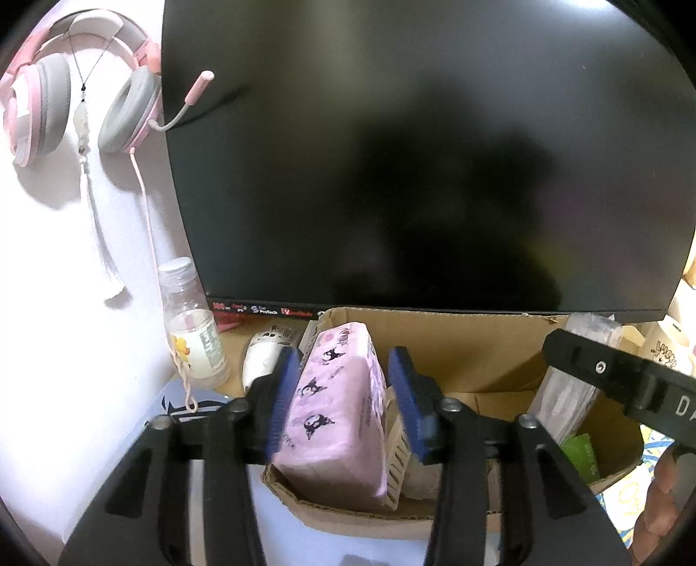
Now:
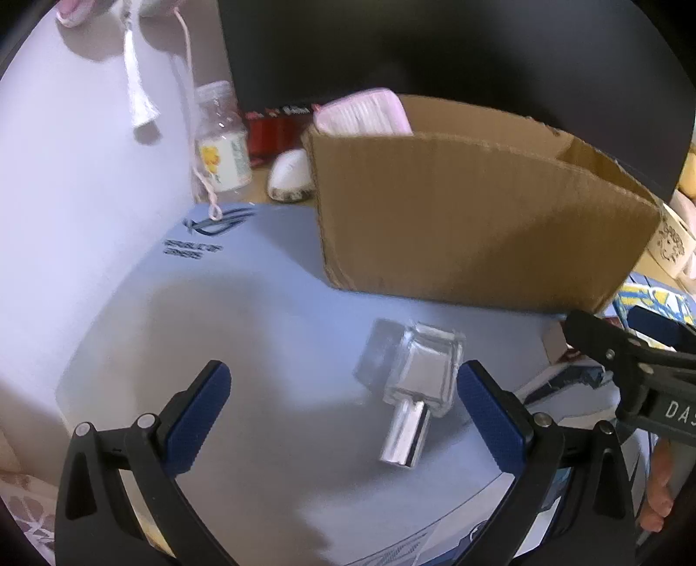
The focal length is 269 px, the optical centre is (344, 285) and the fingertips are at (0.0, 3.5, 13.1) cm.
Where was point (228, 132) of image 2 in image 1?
[195, 322]
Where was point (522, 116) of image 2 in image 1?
[516, 313]
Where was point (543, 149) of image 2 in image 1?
[535, 335]
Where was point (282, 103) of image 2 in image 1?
[251, 300]
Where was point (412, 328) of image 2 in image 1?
out of view
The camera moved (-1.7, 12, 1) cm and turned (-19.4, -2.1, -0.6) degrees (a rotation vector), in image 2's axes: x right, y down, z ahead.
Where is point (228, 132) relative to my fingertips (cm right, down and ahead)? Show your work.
Match in image 1: (195, 322)
Lens distortion: too large to triangulate
Estimated depth ≈ 23.8 cm
Right of the camera ≈ -12.6 cm
Down from the camera ≈ -16.7 cm
Offset = (right, down, depth) - fingertips = (-12.6, -16.7, 23.8) - (0.0, 3.5, 13.1) = (-12.6, -20.2, 10.7) cm
Is that point where the fingertips would close? no
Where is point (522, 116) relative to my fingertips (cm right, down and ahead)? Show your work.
Match in image 1: (516, 313)
Lens distortion: too large to triangulate
Estimated depth ≈ 17.8 cm
Right of the camera ≈ 17.3 cm
Down from the camera ≈ -16.4 cm
Offset = (right, down, depth) - fingertips = (17.3, -16.4, 17.8) - (0.0, 3.5, 13.1) = (17.3, -19.9, 4.7) cm
Is that point where the fingertips would close? no
